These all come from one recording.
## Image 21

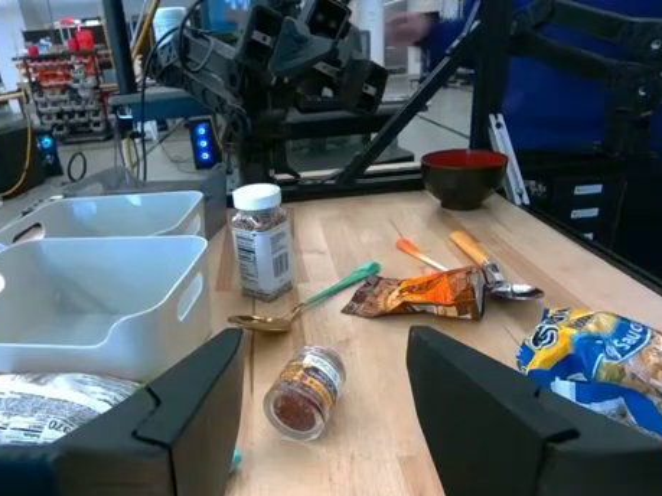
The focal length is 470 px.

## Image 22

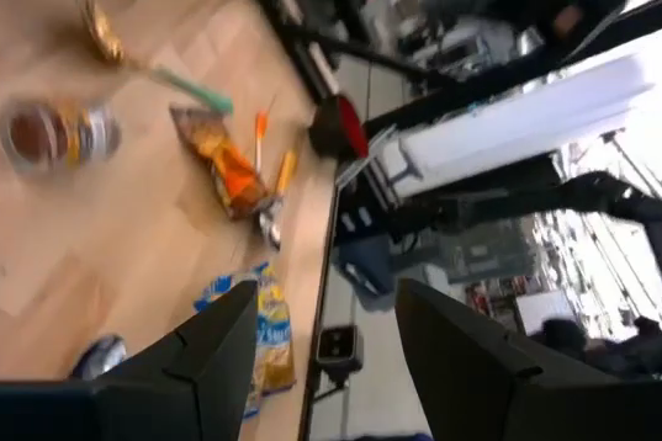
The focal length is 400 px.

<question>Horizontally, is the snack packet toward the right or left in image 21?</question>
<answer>right</answer>
